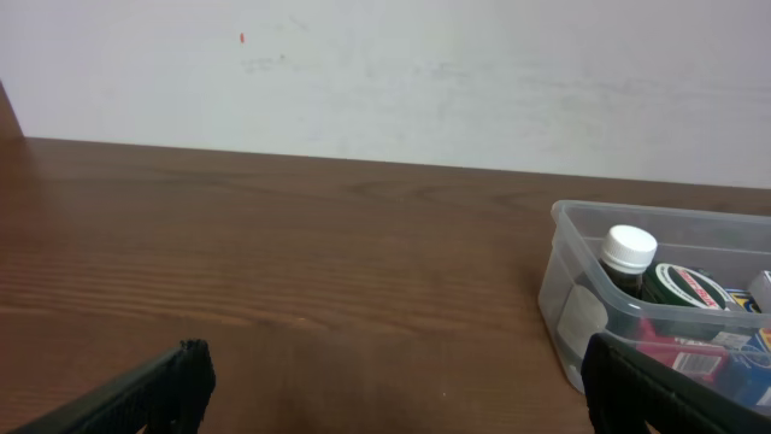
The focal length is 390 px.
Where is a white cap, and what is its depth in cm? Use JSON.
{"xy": [630, 245], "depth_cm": 25.1}
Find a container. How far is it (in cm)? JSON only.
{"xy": [713, 241], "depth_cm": 33.1}
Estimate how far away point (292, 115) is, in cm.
57.2
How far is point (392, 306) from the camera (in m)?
0.345
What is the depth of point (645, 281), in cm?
29.1
